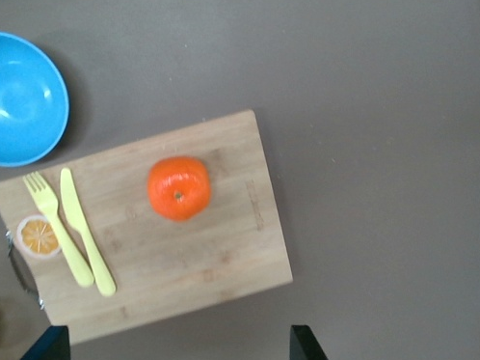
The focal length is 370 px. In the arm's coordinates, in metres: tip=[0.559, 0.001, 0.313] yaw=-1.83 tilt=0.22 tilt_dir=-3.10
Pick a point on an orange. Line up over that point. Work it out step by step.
Orange: at (178, 180)
Going straight down, the gripper lands at: (179, 183)
Gap right in the image ≈ -0.001 m
Gap up in the image ≈ 0.003 m
Image right, in the arm's axes = (cos(yaw), sin(yaw)) = (cos(-1.83), sin(-1.83)) = (-0.256, -0.967)
Image up, in the arm's axes = (-sin(yaw), cos(yaw)) = (0.967, -0.256)
Move = gap right × image right + gap up × image up = -0.001 × (-0.256, -0.967) + 0.003 × (0.967, -0.256) = (0.003, 0.000) m
New position = tip + move = (0.559, 0.001) + (0.003, 0.000) = (0.562, 0.001) m
Length of the move = √(0.003² + 0.000²) = 0.003 m
Lined up before the move (within 0.02 m)? 0.003 < 0.02, so yes
